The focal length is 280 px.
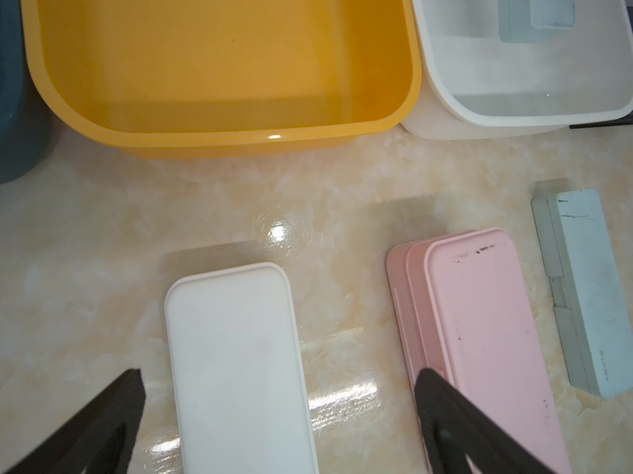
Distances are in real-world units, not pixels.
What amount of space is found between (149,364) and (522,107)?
1.464 feet

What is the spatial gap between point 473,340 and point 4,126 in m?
0.313

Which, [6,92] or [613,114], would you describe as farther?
[613,114]

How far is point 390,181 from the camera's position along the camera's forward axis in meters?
0.284

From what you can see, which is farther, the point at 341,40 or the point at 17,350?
the point at 341,40

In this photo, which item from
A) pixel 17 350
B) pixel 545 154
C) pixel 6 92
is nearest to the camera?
pixel 6 92

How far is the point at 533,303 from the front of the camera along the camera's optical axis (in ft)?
1.097

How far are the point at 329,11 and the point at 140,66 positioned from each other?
0.600 ft

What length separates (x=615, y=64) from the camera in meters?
0.303

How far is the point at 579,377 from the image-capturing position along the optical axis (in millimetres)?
330

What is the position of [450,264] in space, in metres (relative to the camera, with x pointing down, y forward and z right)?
(0.019, 0.225, 0.097)

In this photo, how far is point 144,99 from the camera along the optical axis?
206mm

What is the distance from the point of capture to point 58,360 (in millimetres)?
178

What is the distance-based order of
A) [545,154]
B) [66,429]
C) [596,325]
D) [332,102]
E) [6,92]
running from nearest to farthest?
[66,429] → [6,92] → [332,102] → [596,325] → [545,154]

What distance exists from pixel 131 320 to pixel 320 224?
0.166m

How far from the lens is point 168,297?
0.592 feet

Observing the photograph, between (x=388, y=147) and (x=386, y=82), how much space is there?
6.4cm

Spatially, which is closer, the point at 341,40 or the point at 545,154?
the point at 341,40

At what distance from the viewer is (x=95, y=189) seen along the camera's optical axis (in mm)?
193

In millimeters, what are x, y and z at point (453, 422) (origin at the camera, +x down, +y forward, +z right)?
(47, 84, 36)

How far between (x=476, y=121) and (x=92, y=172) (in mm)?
295

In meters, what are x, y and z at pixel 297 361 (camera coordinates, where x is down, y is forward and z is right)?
(0.085, 0.209, -0.015)

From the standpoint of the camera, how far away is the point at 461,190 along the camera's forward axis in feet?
1.026
